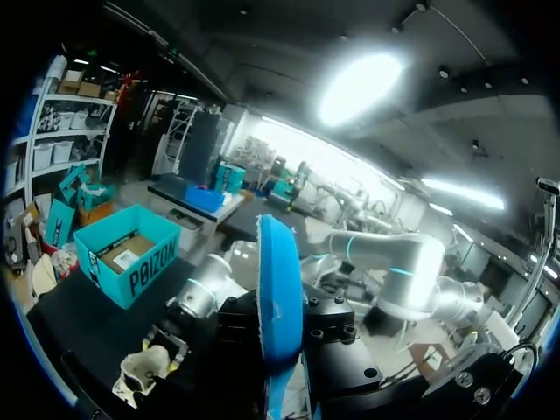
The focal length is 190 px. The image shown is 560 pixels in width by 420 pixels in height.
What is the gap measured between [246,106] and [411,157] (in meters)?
5.340

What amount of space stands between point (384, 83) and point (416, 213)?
5118mm

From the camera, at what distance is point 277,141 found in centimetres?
543.1

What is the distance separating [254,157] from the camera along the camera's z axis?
5.463 meters

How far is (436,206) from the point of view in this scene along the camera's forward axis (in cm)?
479.4

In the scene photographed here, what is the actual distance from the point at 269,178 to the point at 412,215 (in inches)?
193.93

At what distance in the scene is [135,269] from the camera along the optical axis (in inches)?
16.30

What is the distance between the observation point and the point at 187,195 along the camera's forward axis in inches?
57.65

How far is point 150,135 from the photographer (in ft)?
12.534

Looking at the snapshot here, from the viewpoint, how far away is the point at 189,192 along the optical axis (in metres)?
1.464

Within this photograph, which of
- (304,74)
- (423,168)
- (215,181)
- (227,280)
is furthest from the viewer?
(423,168)

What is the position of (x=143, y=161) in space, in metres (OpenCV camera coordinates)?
(-4.102, -1.568, 3.979)

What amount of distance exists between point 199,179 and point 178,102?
148.34 inches

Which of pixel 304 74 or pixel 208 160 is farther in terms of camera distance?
pixel 304 74

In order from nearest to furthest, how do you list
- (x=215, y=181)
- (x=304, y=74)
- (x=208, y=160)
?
1. (x=208, y=160)
2. (x=215, y=181)
3. (x=304, y=74)

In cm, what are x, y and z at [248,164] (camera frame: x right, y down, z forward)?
(-113.2, -160.0, 548.2)

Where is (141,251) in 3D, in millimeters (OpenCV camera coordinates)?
(-643, 159, 628)

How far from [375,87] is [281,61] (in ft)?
6.637

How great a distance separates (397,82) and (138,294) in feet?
10.902

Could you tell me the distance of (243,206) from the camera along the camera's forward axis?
1869mm

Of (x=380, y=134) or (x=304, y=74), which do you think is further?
(x=380, y=134)

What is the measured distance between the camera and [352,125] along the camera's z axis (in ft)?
14.191

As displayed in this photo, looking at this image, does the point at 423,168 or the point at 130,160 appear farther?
the point at 423,168
